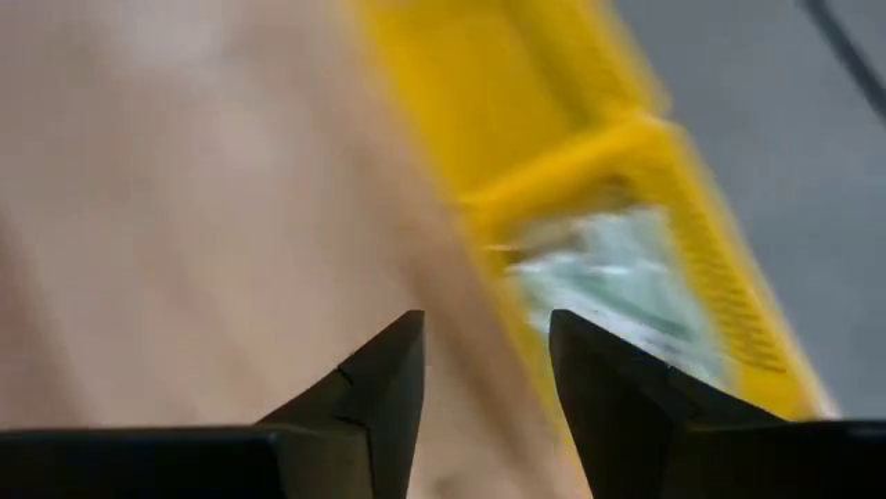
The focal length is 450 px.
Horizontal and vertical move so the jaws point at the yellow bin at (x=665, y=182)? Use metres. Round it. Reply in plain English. 0.10m right and 0.01m up to line up with the yellow bin at (x=665, y=182).
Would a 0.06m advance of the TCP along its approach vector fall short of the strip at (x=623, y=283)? yes
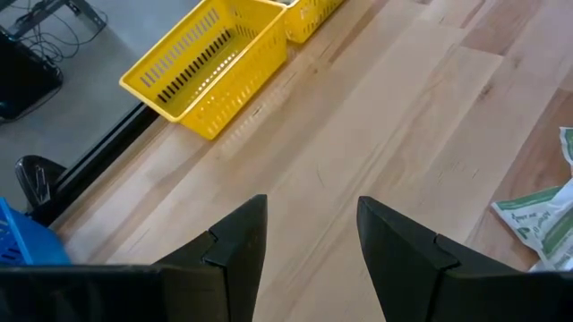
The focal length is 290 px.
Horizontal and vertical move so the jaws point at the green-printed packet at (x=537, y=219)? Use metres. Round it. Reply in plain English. 0.14m right and 0.04m down to line up with the green-printed packet at (x=537, y=219).
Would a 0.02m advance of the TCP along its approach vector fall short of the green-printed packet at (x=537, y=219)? yes
